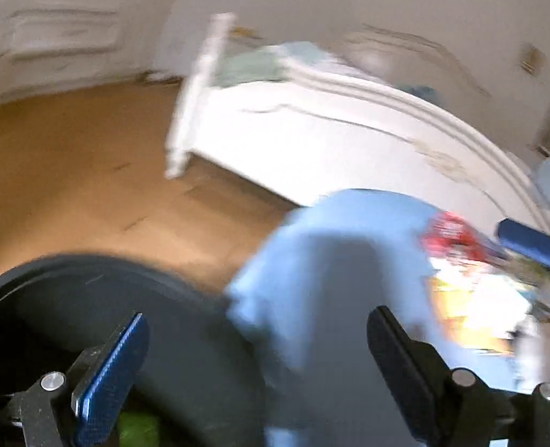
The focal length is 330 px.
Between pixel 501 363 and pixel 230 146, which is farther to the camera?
pixel 230 146

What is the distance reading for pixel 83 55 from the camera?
1.69 m

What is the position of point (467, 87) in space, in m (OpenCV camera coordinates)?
(1.858, -1.297, 2.591)

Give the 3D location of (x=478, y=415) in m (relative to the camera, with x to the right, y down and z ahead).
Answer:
(0.048, 0.043, 0.056)

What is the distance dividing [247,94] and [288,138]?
225 millimetres

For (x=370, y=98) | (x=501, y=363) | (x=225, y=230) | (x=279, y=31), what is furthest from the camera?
(x=279, y=31)

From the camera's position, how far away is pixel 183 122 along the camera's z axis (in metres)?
1.24

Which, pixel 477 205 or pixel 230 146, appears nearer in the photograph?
pixel 477 205

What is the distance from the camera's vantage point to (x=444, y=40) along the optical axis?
249.3 cm

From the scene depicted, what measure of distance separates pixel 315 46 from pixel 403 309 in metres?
1.22

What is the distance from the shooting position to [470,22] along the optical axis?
2.33m

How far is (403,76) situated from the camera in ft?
8.99

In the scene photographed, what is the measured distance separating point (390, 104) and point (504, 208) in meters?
0.59

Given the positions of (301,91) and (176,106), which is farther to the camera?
(176,106)

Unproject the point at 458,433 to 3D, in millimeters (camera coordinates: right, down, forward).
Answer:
(40, 44, 52)

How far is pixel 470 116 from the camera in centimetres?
268.1

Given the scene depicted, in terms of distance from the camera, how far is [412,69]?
2.69m

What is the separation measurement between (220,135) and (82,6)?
1.36 metres

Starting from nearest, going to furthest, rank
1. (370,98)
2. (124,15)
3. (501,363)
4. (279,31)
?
(501,363) → (370,98) → (124,15) → (279,31)

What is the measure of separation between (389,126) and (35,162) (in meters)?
1.35

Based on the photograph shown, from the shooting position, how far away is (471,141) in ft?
3.19

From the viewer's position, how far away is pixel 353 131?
1.11m

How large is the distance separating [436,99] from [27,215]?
10.129 feet
